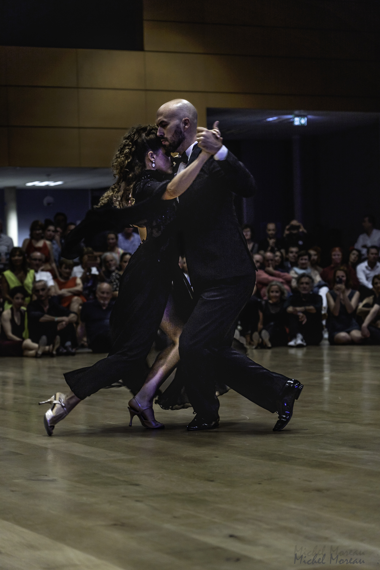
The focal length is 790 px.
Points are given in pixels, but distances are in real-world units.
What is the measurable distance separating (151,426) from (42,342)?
5573mm

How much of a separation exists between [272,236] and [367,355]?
12.8ft

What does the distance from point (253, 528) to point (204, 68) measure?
12109 mm

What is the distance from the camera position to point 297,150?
1703 cm

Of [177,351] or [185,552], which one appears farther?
[177,351]

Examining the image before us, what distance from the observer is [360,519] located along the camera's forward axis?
89.0 inches

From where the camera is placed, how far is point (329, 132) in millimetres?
16453

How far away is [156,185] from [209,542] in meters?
2.10

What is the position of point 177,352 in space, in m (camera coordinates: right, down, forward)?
(-0.07, 0.35, 4.02)

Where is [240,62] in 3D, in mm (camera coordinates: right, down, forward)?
(881, -3874, 13672)

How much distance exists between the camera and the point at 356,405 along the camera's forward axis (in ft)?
15.6

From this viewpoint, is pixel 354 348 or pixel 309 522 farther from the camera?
pixel 354 348

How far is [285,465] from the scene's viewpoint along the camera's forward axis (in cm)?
304

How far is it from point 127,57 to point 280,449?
10.9 m

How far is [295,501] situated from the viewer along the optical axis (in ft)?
8.14

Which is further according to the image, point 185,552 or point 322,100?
point 322,100

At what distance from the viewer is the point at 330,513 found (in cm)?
233

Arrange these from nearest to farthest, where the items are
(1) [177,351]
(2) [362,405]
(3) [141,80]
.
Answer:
(1) [177,351]
(2) [362,405]
(3) [141,80]

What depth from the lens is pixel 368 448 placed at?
3365mm

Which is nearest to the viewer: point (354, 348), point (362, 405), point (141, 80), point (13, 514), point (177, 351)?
point (13, 514)

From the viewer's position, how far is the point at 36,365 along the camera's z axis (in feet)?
27.3

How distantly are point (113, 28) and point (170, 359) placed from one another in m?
10.4

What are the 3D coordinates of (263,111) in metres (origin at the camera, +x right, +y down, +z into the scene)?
(1.30, -3.09, 14.00)
